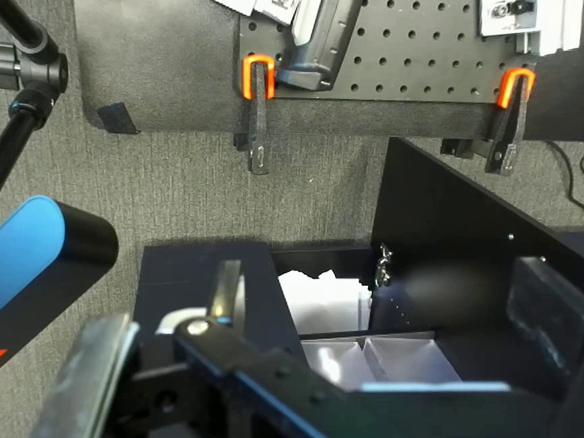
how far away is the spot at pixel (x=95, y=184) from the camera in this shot 1281 mm
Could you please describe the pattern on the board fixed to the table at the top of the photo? The board has a regular pattern of small round holes.
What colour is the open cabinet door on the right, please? The open cabinet door is black.
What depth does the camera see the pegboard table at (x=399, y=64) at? 497 mm
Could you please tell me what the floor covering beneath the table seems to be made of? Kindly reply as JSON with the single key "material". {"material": "carpet"}
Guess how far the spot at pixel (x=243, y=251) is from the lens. 1345 mm
